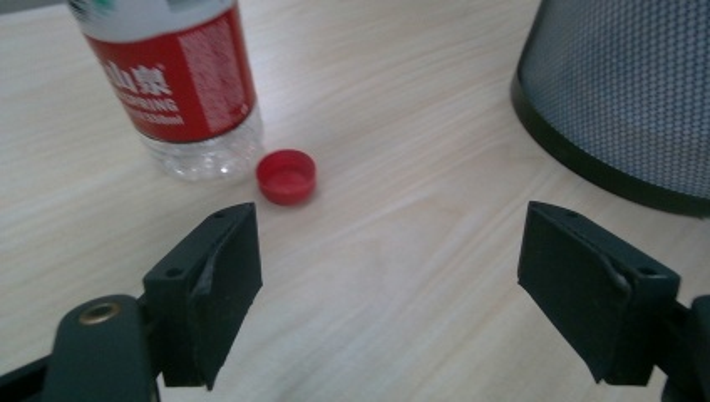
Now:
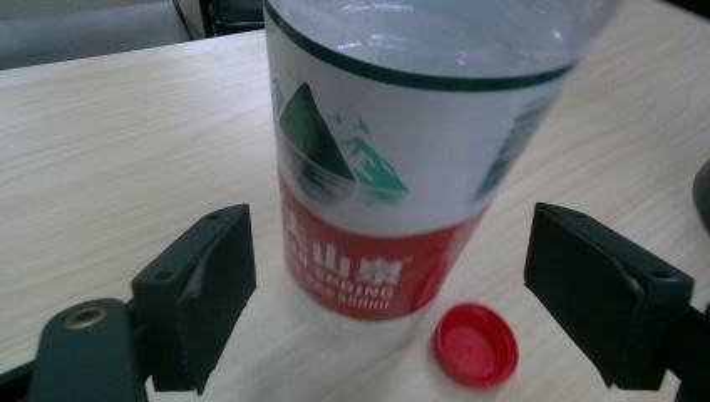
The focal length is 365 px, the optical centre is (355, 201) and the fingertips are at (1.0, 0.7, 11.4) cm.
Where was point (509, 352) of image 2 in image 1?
[310, 169]
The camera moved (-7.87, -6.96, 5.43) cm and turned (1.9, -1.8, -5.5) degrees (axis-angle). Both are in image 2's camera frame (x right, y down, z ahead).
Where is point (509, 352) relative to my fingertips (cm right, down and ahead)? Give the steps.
In image 1: (310, 169)
Lens distortion: small
Corrected for the turn = (310, 169) rotated by (-1.9, 1.8, 5.5) degrees = (324, 178)
Disparity in x = 324 − 509 = -185 px
Pixels from centre = 324 − 355 = -31 px
Depth = (focal length × move right − pixels from centre × move ahead) / disparity = (365 × (-7.87) − (-31) × 5.43) / (-185) = (-2872.55 − (-168.33)) / (-185) = -2704.22 / (-185) = 14.6 cm
Right of the camera = (x − centre x) × depth / focal length = (509 − 355) × 14.6 / 365 = 6.2 cm
Down from the camera = (y − centre y) × depth / focal length = (352 − 201) × 14.6 / 365 = 6.0 cm
Offset = (right, down, depth) − fingertips = (6.2, 6.0, 14.6) − (1.0, 0.7, 11.4) = (5.2, 5.3, 3.2) cm
Would closing now pinch that exact spot? no
